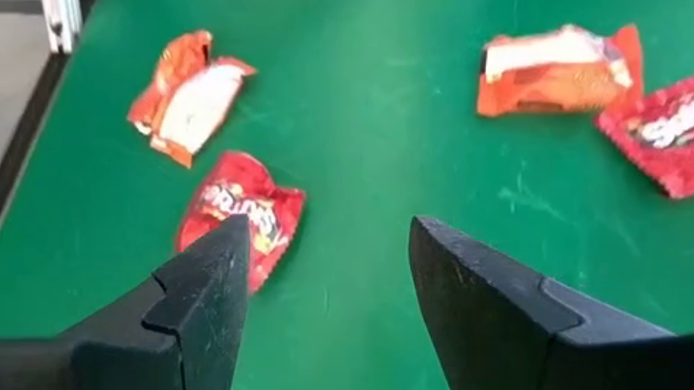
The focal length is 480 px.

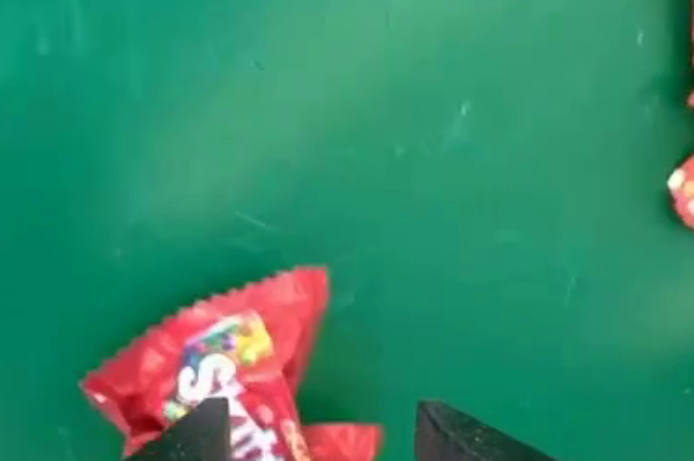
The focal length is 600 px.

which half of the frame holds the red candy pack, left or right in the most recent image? left
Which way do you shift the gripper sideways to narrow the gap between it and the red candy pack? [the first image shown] right
